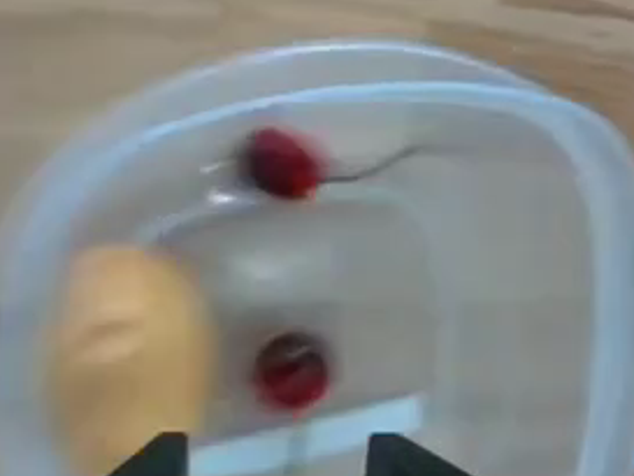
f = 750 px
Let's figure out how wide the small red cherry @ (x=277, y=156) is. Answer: 0.024 m.
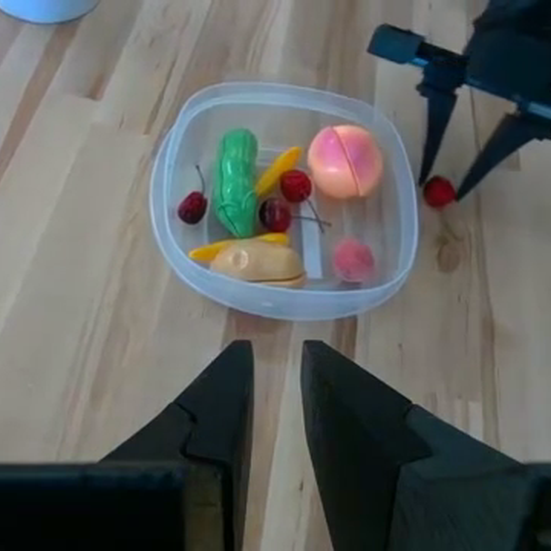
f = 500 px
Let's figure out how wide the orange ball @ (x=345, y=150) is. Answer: 0.052 m.
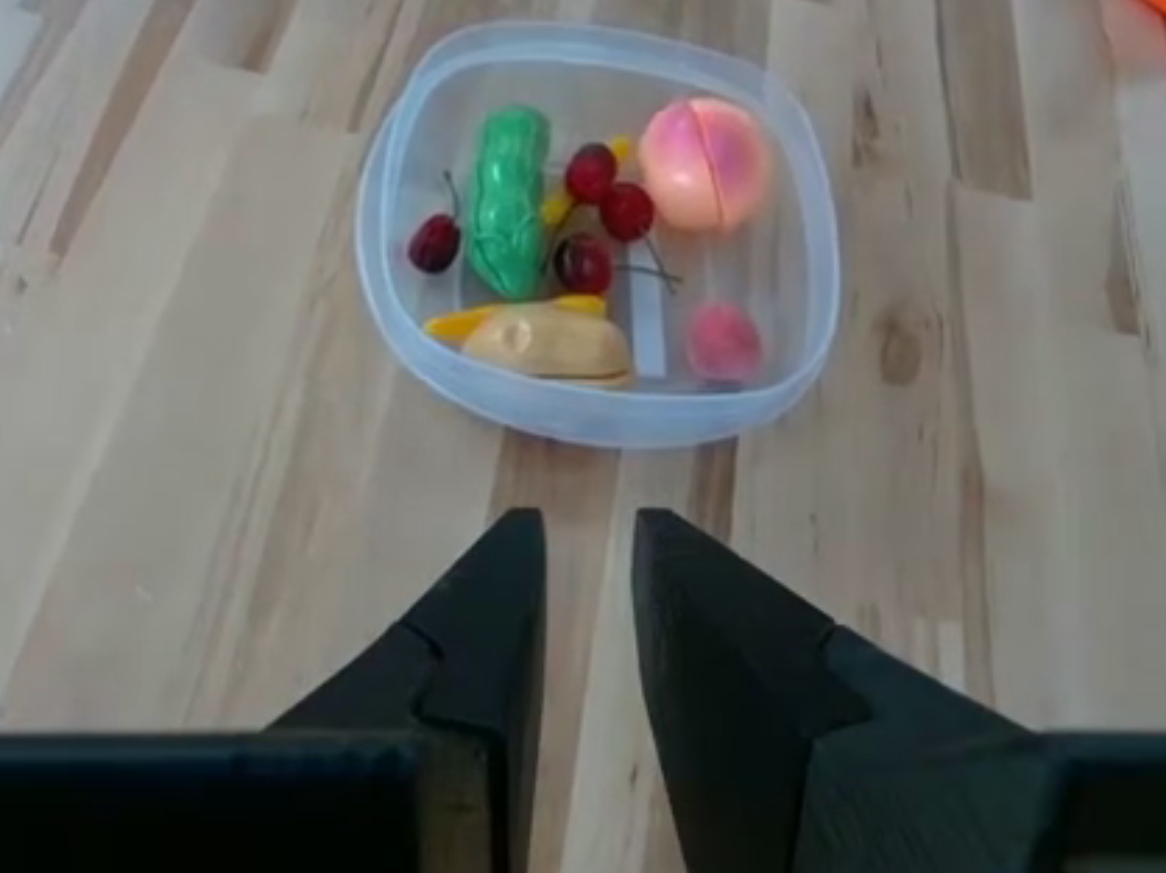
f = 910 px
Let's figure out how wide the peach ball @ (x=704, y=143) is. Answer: 0.051 m.
